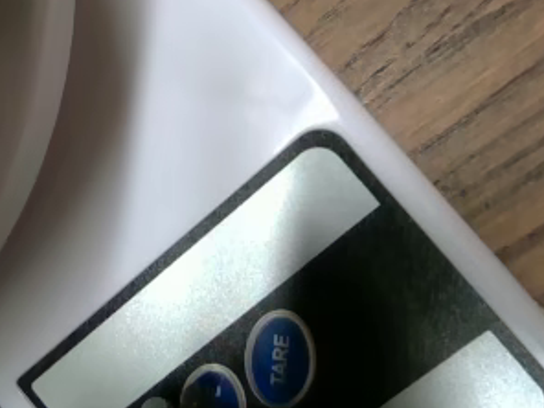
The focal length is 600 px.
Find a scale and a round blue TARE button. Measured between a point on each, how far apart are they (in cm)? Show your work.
Scale: pixel (236, 225), depth ≈ 9.4 cm
Round blue TARE button: pixel (282, 350), depth ≈ 9.3 cm
Difference across the image ≈ 2.1 cm
Depth difference = 9.4 - 9.3 = 0.1 cm
Straight-line distance = sqrt(difference across the image^2 + depth difference^2) = sqrt(2.1^2 + 0.1^2) = 2.1 cm
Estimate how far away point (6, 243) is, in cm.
10.3
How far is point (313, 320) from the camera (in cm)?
9.2
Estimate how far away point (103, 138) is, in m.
0.099
